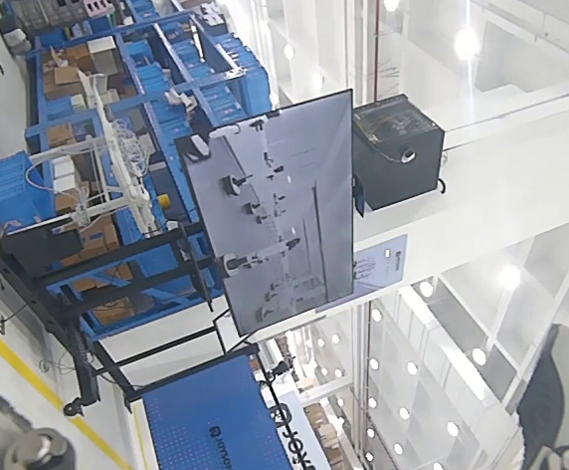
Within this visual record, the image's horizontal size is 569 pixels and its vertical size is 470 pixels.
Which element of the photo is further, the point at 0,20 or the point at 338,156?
the point at 0,20

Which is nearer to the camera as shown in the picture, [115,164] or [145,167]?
[115,164]

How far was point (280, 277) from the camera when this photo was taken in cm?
272.6

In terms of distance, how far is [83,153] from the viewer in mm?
3253

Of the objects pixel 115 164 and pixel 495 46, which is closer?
pixel 115 164

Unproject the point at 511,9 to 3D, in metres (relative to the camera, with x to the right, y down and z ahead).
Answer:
(1.844, -1.828, 3.997)

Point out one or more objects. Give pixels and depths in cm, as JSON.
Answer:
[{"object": "dark screen", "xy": [282, 209], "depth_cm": 238.3}]

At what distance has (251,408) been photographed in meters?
3.448

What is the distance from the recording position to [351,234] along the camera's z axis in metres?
2.666

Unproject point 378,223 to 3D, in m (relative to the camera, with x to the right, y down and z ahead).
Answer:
(0.605, -0.073, 3.095)

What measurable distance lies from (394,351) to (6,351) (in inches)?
214.94

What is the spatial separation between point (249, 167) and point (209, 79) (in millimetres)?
2308

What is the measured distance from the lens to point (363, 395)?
6.882 metres

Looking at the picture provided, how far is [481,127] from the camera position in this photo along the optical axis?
3.070 metres

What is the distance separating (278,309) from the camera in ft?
9.554

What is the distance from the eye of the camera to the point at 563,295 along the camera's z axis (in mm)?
4103

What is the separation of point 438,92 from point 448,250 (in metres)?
2.236

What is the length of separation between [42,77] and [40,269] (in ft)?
9.746
